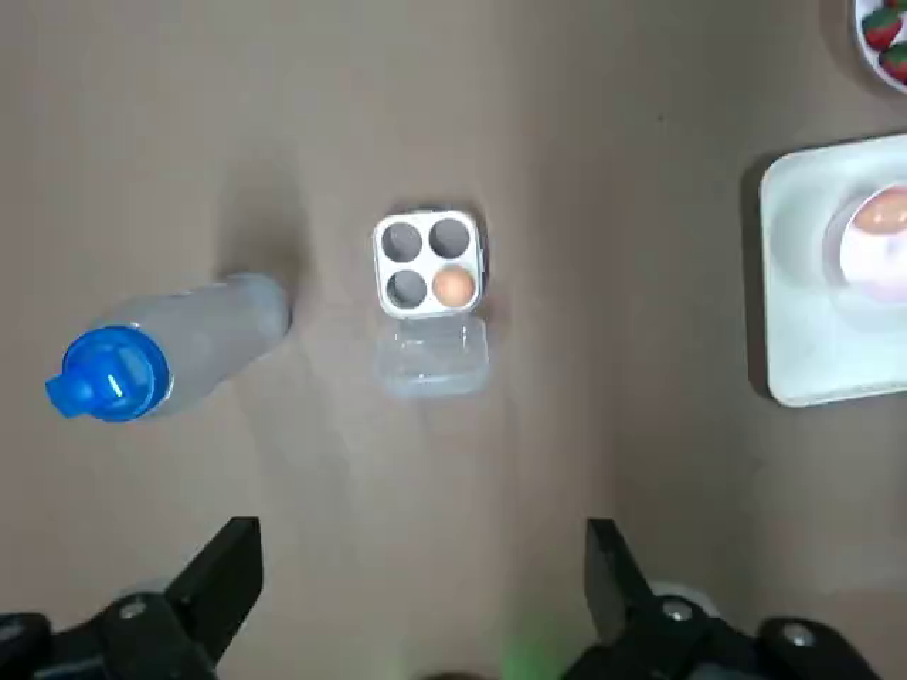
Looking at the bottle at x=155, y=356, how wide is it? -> That'd be about 0.088 metres.
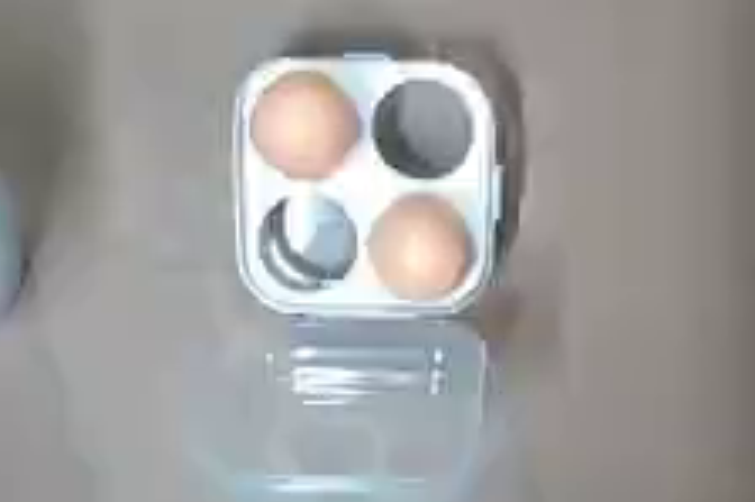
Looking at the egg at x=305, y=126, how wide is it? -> That'd be about 0.038 metres.
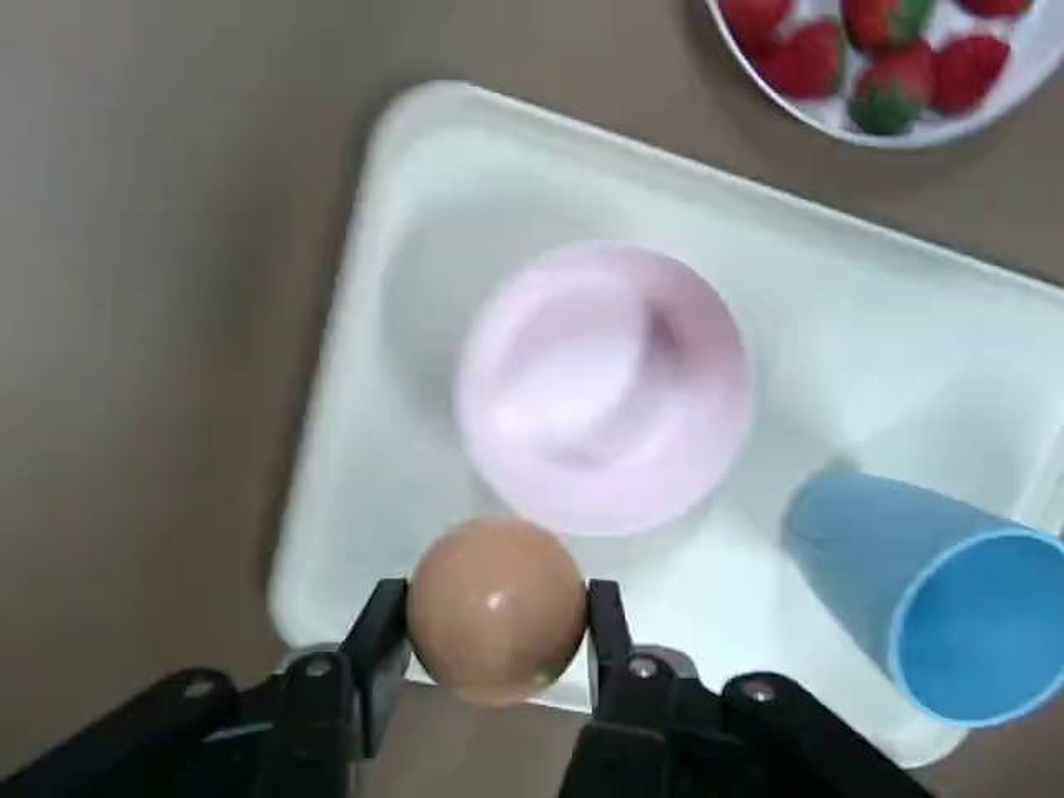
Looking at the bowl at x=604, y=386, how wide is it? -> That'd be about 0.116 metres.
